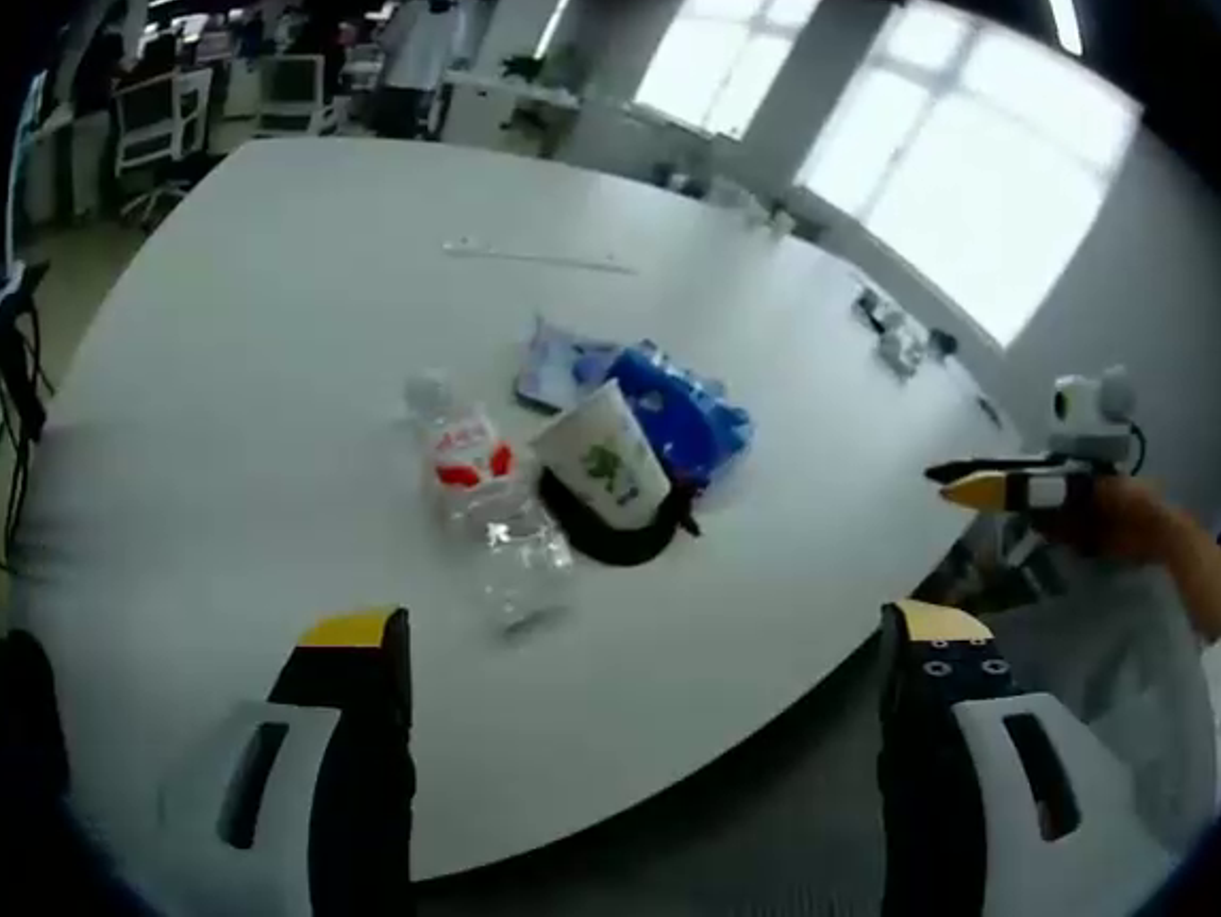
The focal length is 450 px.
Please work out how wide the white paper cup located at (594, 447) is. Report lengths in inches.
2.3
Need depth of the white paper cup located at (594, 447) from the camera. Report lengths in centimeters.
27.0
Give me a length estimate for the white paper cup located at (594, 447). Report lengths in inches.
3.4
